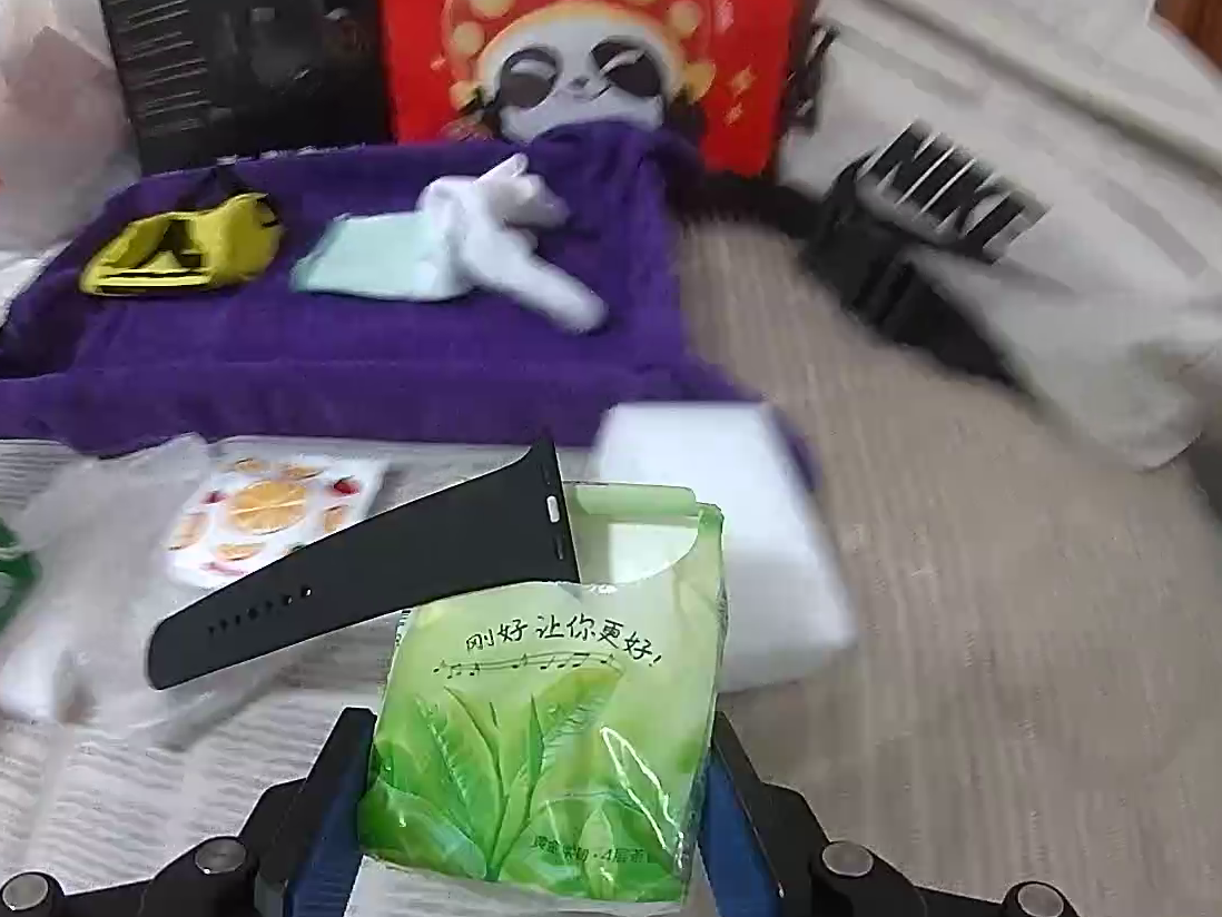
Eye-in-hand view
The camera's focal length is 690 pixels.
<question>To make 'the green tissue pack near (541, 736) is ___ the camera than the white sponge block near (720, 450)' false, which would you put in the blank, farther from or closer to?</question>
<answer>Farther from</answer>
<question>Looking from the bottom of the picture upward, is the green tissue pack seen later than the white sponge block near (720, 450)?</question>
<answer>No</answer>
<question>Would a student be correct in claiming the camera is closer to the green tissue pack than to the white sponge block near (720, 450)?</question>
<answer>Yes</answer>
